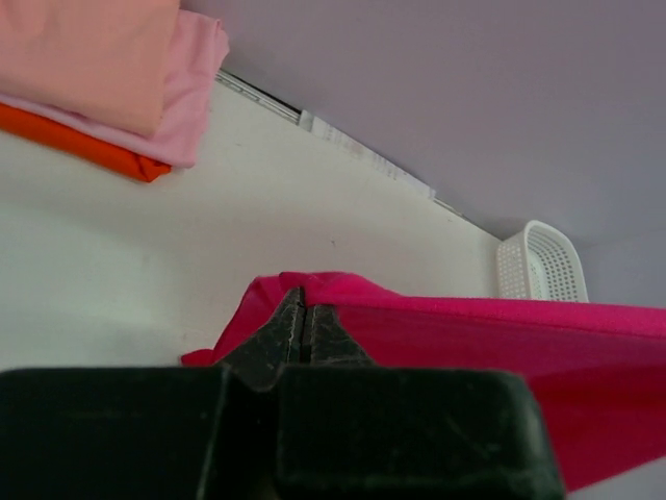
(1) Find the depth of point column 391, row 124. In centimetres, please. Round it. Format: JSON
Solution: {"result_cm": 68}
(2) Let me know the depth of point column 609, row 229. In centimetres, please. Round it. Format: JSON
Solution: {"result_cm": 87}
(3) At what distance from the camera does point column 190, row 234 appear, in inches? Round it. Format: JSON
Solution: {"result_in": 19}
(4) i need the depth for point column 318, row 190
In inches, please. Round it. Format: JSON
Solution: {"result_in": 25}
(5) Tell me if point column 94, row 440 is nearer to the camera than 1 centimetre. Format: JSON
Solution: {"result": false}
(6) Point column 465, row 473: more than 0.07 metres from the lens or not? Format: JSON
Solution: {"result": false}
